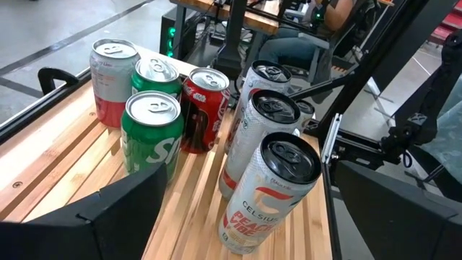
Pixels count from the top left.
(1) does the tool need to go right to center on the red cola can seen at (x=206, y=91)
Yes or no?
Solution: no
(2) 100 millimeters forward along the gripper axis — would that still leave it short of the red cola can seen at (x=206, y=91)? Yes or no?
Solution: yes
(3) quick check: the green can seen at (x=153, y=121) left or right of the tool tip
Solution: left
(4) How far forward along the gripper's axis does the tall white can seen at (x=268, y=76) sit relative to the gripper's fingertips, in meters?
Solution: approx. 0.20 meters
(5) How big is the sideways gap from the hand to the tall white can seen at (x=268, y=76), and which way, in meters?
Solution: right: 0.03 meters
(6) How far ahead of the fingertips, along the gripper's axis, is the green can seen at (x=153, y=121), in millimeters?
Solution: approx. 122 millimeters
